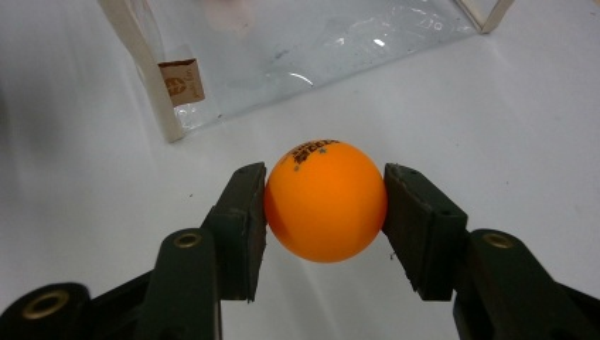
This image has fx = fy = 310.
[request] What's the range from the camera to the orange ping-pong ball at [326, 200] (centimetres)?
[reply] Around 7.2 cm
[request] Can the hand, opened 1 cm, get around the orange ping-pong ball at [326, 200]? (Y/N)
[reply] N
